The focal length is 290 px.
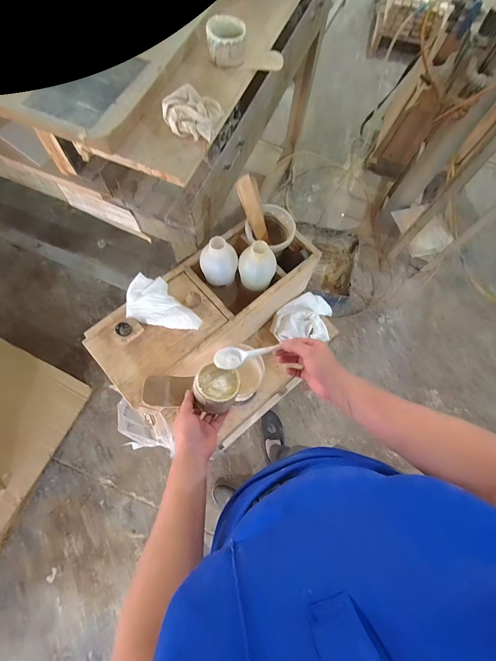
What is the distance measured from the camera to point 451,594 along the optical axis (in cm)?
16.3

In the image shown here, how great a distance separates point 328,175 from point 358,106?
0.61 meters

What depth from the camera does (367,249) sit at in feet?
5.04

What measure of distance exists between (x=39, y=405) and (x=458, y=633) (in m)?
1.37

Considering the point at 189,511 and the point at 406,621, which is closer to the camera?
the point at 406,621

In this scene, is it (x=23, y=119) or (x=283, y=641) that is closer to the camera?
(x=283, y=641)

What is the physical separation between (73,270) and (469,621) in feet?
5.35

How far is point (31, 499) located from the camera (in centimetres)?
110.0

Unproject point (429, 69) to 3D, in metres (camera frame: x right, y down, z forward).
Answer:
(0.705, -1.014, 1.164)

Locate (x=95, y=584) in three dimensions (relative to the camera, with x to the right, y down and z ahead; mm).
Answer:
(-560, 936, 1056)

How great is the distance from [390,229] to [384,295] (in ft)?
1.25

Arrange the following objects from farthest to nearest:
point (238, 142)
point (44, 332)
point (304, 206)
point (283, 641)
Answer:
point (304, 206) → point (44, 332) → point (238, 142) → point (283, 641)

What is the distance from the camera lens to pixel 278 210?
68.4cm

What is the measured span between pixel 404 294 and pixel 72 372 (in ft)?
5.33

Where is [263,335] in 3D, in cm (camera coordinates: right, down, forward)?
(4.3, 1.5, 80.7)

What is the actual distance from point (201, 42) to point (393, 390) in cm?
139.1

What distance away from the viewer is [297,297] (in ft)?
2.73

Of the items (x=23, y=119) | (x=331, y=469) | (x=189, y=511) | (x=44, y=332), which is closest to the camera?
(x=331, y=469)

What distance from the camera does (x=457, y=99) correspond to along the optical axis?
94.9 centimetres

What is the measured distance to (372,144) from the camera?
1736 millimetres

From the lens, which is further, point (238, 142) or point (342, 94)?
point (342, 94)

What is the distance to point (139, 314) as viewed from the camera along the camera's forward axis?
23.45 inches

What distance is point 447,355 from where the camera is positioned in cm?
145.0
